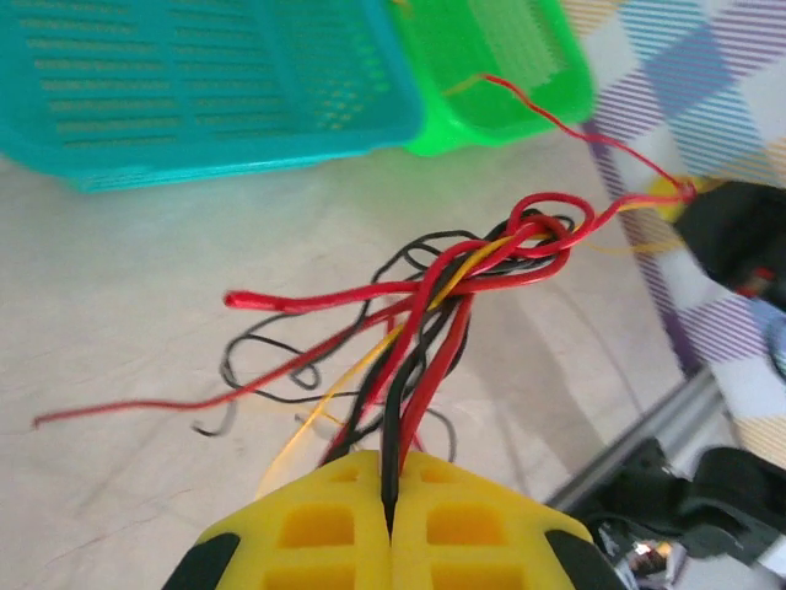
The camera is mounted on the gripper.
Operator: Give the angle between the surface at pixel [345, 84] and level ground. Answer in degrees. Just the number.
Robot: 78
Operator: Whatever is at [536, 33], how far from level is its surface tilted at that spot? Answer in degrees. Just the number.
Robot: 79
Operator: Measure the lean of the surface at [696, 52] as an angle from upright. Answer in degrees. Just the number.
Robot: 1
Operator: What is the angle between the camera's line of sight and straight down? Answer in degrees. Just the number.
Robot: 38
